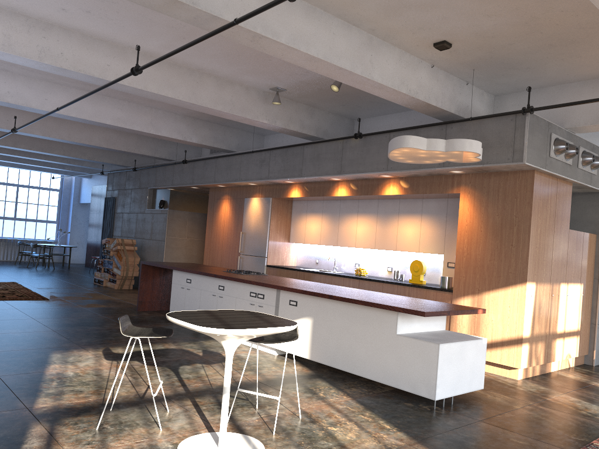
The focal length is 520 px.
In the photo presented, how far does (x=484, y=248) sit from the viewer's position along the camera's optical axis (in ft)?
23.2

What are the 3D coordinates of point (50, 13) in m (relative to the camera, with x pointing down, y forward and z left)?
(-2.58, 6.02, 3.15)

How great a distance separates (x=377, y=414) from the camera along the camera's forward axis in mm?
4811

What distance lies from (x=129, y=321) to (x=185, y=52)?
4118mm

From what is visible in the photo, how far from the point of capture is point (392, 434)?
14.2 feet

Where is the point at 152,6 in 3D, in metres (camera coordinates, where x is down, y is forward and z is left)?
(-1.98, 4.47, 1.46)

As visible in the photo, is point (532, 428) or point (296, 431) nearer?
point (296, 431)

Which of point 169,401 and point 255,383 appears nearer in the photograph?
point 169,401

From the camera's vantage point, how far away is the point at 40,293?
11.3 meters

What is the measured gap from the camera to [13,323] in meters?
7.80

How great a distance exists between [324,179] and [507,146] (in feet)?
12.0

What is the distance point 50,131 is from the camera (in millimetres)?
11606

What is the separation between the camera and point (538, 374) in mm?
7066

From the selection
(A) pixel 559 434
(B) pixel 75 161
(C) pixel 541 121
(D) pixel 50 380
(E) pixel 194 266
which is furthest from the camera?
(B) pixel 75 161

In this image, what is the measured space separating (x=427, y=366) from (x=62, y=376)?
367 cm

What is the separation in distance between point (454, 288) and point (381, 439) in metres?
3.61

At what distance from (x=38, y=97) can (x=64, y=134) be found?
3.14m

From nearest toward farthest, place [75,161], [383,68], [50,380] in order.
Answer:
[50,380], [383,68], [75,161]

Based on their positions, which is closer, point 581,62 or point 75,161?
point 581,62

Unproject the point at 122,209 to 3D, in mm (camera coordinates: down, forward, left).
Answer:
(-773, 15253, 5861)

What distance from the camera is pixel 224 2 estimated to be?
15.1ft

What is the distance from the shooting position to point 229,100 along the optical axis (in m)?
8.04

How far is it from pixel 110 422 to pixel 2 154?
46.3 ft
